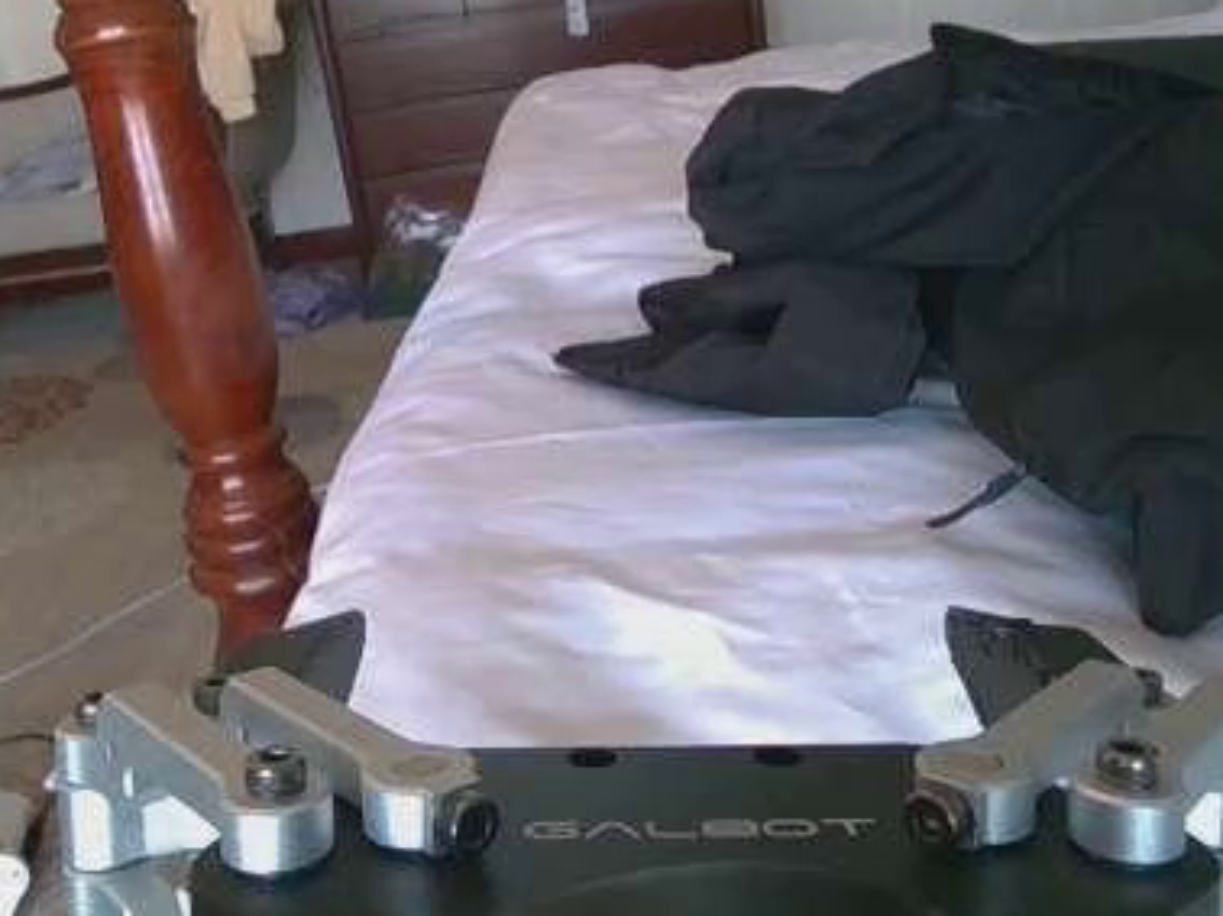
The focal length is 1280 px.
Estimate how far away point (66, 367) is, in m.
3.18
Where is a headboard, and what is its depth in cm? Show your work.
Pixel: (186, 270)
Edge pixels: (85, 103), (194, 75)
Size in pixels = sqrt((194 - 85)^2 + (103 - 75)^2) = 113 px
Physical size ≈ 7.1 cm
Distance = focal length * physical size / size in pixels = 1280 * 7.1 / 113 = 80.4 cm
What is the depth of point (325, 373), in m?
2.84
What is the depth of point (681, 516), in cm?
47.6
